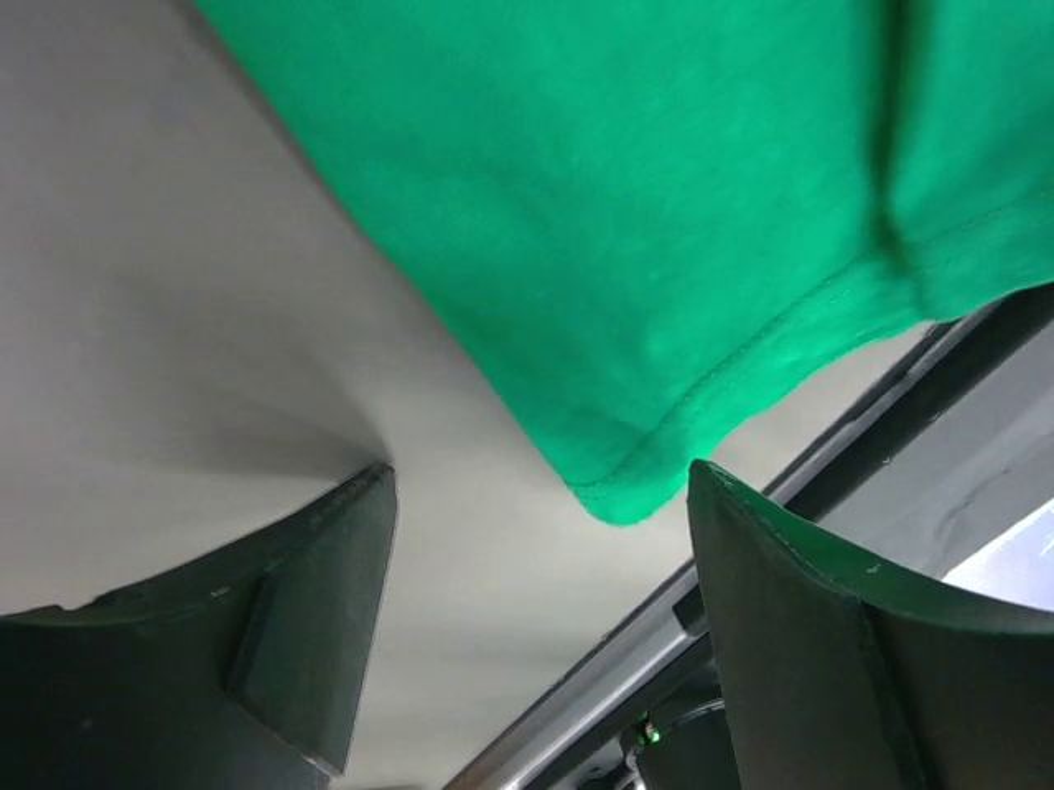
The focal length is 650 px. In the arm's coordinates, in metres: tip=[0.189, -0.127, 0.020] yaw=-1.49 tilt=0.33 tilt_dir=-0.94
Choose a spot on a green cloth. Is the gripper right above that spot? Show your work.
Green cloth: at (661, 206)
Going straight down, the gripper lands at: (525, 443)
Gap right in the picture ≈ 0.025 m
Gap up in the picture ≈ 0.061 m
Picture right, in the arm's axes = (cos(yaw), sin(yaw)) = (cos(-1.49), sin(-1.49)) = (0.081, -0.997)
Picture up, in the arm's axes = (-sin(yaw), cos(yaw)) = (0.997, 0.081)
Move = gap right · picture right + gap up · picture up = 0.025 · (0.081, -0.997) + 0.061 · (0.997, 0.081) = (0.063, -0.020) m
New position = tip + move = (0.189, -0.127) + (0.063, -0.020) = (0.252, -0.147) m
Distance to move = √(0.063² + (-0.020)²) = 0.066 m
Lined up (within 0.02 m)? 0.066 ≥ 0.02, so no
